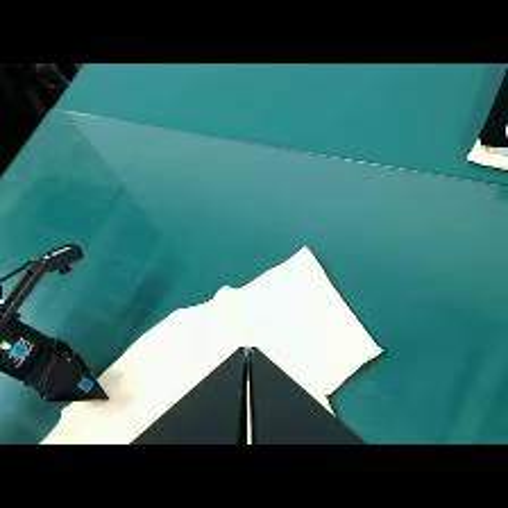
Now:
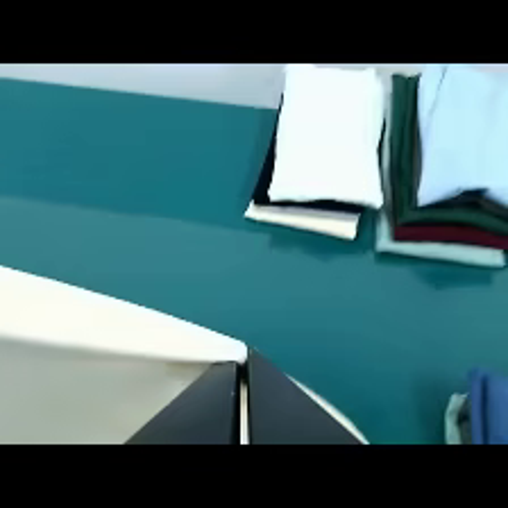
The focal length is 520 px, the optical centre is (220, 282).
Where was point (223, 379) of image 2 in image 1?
on the gripper
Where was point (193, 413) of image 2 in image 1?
on the gripper
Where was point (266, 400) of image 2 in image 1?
on the gripper
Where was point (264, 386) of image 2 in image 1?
on the gripper
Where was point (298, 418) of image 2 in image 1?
on the gripper
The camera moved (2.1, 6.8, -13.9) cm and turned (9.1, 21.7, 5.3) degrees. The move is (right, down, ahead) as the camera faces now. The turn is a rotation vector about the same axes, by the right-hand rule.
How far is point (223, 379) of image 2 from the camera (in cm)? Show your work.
Same point in image 1: it moves with the camera, so can't triangulate
Estimated depth: about 13.7 cm
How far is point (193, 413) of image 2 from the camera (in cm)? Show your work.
Same point in image 1: it moves with the camera, so can't triangulate
Estimated depth: about 11.7 cm
